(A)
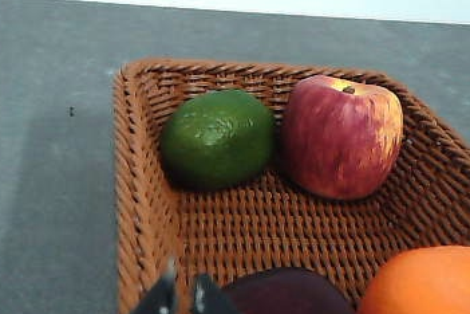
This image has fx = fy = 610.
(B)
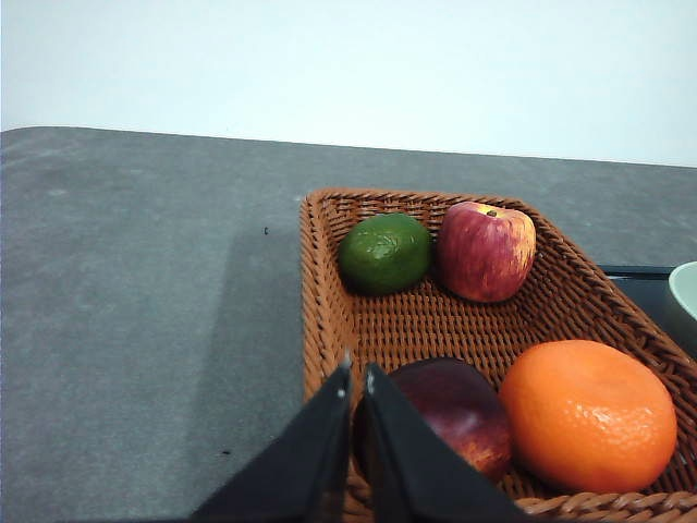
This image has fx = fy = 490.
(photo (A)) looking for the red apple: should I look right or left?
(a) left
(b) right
b
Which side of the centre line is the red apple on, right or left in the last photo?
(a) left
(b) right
b
